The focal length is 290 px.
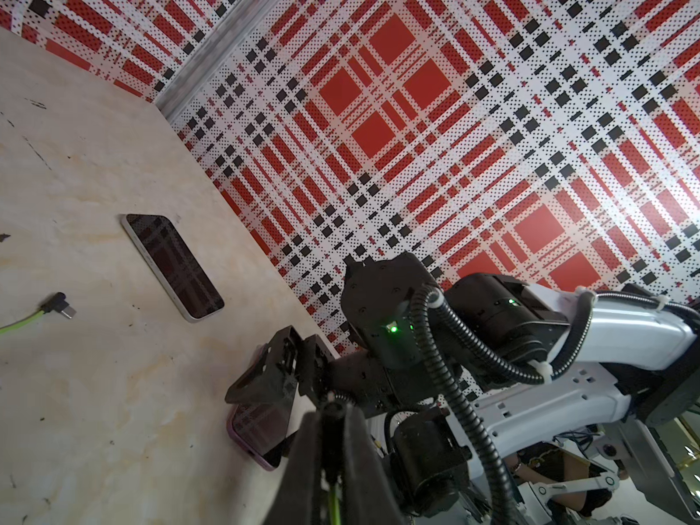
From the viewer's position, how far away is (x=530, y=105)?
0.609m

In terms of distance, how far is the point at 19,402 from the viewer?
17.0 cm

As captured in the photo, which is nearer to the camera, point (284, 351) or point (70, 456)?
point (70, 456)

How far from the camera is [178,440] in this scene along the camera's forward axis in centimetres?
24.0

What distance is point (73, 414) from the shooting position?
190 mm

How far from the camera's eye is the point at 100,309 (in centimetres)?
24.9

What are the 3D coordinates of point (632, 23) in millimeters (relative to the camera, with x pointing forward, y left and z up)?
(576, -517, 413)

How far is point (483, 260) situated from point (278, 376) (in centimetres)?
53.2

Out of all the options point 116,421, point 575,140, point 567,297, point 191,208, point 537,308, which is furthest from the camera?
point 575,140

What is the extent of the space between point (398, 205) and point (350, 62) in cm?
30.6

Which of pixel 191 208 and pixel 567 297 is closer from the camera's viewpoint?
pixel 567 297

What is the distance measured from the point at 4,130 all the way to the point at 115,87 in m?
0.322

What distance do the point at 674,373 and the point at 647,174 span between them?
1.405 feet

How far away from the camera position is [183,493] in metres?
0.219

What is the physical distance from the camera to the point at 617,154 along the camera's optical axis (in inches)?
23.75

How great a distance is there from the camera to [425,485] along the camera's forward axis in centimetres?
34.0

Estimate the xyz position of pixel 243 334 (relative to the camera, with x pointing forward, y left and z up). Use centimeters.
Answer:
(40.2, 15.0, -9.4)
